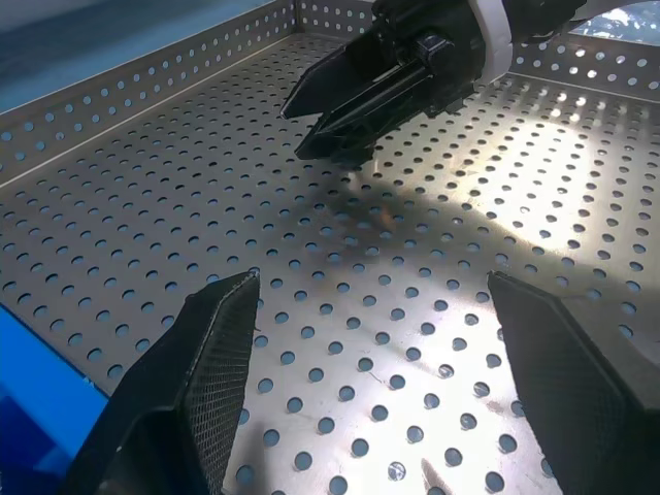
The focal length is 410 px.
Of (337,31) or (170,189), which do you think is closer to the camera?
(170,189)

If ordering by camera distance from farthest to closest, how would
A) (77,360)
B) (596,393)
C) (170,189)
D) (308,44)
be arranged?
1. (308,44)
2. (170,189)
3. (77,360)
4. (596,393)

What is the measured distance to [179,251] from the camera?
22.8cm

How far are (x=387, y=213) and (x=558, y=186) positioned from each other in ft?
0.376

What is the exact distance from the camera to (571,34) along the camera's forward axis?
335 millimetres

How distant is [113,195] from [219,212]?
78 mm

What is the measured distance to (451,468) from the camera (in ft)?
0.477

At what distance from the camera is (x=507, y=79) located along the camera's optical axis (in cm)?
36.0

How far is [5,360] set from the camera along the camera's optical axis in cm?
13.3

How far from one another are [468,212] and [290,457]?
0.545 feet

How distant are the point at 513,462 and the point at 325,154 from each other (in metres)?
0.166

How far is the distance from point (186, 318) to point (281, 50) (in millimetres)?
419

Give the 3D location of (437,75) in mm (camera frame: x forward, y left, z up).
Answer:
(192, -50, 83)

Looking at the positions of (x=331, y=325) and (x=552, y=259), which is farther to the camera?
(x=552, y=259)

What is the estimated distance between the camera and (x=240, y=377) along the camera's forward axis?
8.8 cm

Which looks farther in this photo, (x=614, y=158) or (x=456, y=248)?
(x=614, y=158)

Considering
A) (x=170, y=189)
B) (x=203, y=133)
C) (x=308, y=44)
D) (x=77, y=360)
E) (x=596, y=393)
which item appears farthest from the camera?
(x=308, y=44)

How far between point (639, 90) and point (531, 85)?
3.22 inches

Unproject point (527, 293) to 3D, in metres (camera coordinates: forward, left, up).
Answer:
(0.089, -0.043, -0.009)

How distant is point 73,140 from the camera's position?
304 mm

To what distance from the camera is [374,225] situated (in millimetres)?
236

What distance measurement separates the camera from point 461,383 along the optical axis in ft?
0.551

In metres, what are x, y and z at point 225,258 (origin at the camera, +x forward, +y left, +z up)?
(0.223, 0.058, -0.004)
